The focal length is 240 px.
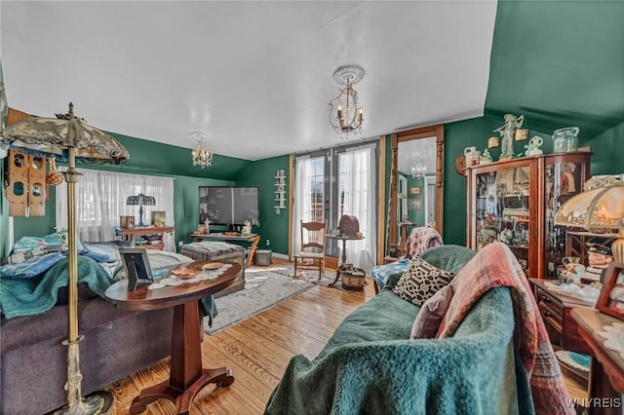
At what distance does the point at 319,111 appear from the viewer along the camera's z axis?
2961 millimetres

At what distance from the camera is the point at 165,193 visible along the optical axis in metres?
5.30

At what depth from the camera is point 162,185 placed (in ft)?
17.3

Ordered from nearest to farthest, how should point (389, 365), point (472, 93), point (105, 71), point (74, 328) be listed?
point (389, 365) → point (74, 328) → point (105, 71) → point (472, 93)

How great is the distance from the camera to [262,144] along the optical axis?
4613 millimetres

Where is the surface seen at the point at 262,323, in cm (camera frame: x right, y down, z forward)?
(-51, 121, 254)

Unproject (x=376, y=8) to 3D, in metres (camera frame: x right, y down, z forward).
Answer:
(0.37, -1.12, 1.38)

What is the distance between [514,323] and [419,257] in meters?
1.41

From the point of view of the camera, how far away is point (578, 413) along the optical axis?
133cm

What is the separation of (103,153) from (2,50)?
113 cm

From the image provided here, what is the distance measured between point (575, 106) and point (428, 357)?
8.26ft

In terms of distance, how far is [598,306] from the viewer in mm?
1027

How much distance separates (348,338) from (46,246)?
3.26 meters

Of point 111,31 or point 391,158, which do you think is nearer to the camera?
point 111,31

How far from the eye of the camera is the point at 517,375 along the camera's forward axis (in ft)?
2.49

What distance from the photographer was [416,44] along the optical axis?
1.69m

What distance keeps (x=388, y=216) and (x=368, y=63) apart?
2.52m

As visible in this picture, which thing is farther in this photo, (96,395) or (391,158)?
(391,158)

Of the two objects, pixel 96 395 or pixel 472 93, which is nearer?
pixel 96 395

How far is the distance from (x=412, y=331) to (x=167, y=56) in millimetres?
2479

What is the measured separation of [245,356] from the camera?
201 cm

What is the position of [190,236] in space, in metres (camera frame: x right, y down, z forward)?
(-2.63, 0.62, 5.29)

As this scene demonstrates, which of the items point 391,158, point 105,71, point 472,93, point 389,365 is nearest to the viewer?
point 389,365
